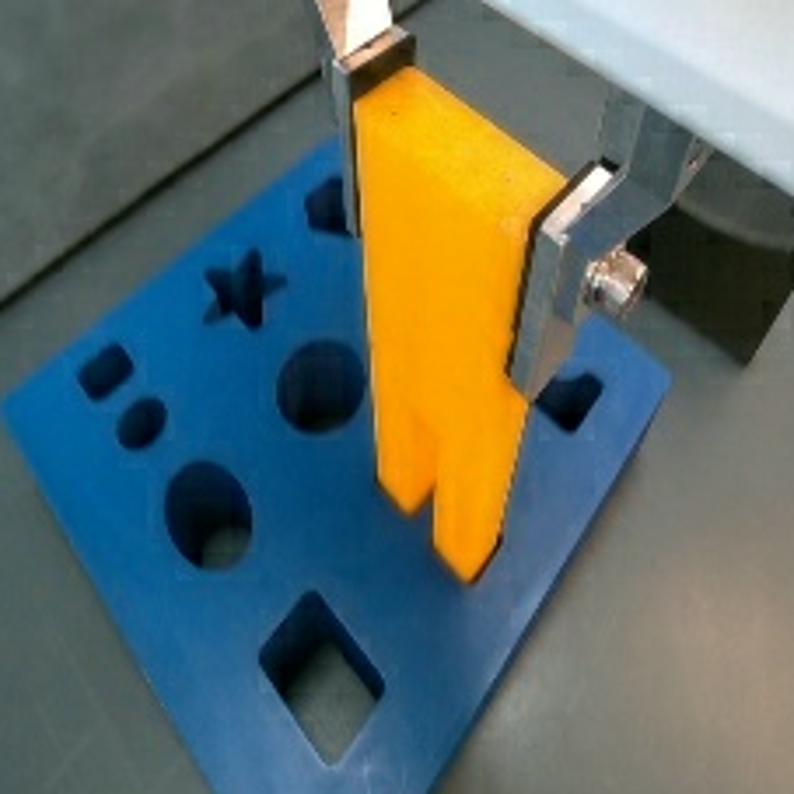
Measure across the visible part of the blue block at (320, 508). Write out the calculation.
True size ≈ 23.0 cm
Edges: (73, 346), (520, 640)
Size in the image = √((520 - 73)² + (640 - 346)²) = 535 px
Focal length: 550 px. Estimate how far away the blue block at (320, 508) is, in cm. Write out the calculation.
Depth = focal length × true size / size in the image = 550 × 23.0 / 535 = 23.6 cm
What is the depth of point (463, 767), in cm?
22.5
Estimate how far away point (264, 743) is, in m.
0.186
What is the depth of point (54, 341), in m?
0.332
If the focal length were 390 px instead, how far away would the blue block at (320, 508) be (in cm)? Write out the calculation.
Depth = focal length × true size / size in the image = 390 × 23.0 / 535 = 16.8 cm
